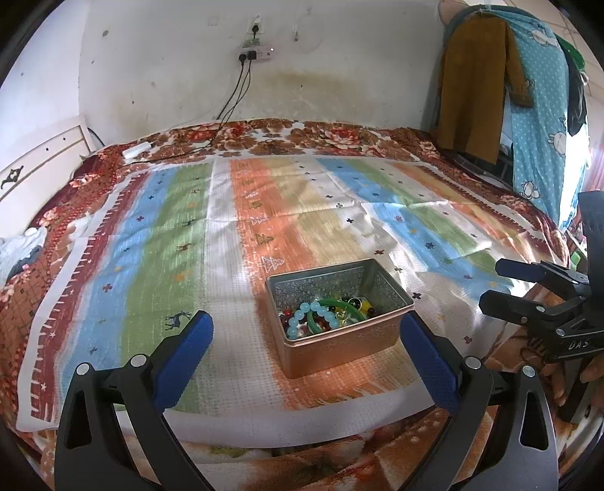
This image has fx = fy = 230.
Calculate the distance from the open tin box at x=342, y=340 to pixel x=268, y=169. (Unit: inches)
roughly 24.0 in
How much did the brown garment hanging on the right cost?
The photo doesn't show what the garment cost, so I can't tell.
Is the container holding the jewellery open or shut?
Open
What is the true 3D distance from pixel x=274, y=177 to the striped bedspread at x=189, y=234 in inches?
roughly 13.1 in
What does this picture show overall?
A gripper's two blue-padded jaws are in front of a bed with a striped cover, on which sits a container of beads and bangles, with clothes hanging at the right and a second gripper at the edge.
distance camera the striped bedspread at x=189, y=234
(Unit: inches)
roughly 15.7 in
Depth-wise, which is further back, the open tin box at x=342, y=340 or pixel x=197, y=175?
pixel x=197, y=175
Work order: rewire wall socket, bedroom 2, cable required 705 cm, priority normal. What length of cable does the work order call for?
The work order calls for 705 cm of cable.
